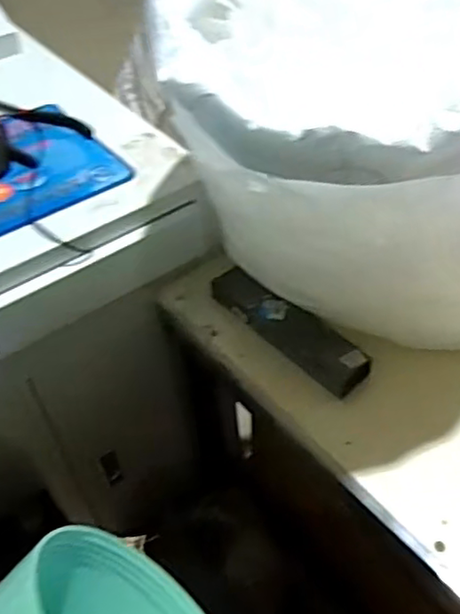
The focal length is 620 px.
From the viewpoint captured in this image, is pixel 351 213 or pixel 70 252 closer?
pixel 351 213

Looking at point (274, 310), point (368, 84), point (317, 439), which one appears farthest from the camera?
point (274, 310)

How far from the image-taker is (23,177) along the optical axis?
2.258 ft

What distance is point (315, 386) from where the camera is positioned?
61.8 centimetres

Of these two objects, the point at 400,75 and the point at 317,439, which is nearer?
the point at 400,75

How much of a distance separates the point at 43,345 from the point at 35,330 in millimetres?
52

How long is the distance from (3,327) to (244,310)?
0.238 metres

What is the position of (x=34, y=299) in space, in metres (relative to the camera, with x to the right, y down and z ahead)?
(-0.186, -0.007, 0.624)

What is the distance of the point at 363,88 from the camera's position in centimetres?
42.0

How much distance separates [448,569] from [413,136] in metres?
0.342

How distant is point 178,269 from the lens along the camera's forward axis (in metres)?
0.735

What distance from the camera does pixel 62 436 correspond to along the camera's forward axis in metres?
0.768

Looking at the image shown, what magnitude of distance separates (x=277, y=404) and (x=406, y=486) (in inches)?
5.67

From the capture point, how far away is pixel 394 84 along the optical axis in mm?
414

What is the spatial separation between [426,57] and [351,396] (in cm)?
31.8

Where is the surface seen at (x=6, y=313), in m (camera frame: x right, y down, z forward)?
(-0.207, 0.007, 0.610)

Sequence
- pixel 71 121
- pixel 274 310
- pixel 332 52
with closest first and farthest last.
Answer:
pixel 332 52 < pixel 274 310 < pixel 71 121

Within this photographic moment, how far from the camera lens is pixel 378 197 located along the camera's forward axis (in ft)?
1.406

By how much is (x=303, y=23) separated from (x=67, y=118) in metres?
0.342

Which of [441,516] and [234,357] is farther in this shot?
[234,357]

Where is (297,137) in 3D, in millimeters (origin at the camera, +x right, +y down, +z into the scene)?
(42, -104, 385)

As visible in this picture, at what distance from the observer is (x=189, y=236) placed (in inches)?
27.59

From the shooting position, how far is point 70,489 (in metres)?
0.845
